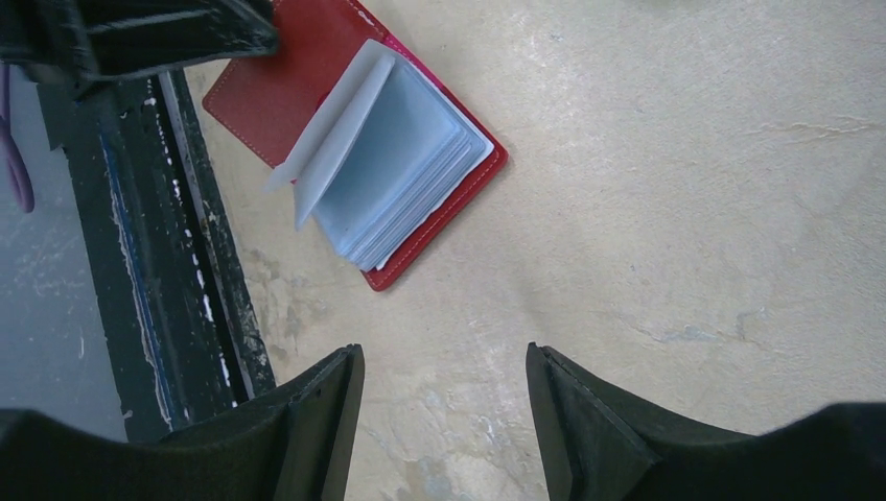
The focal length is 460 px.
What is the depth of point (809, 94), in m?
0.179
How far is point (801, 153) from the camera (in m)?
0.180
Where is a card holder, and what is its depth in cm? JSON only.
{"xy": [382, 206], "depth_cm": 23.1}
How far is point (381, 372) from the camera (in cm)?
25.7
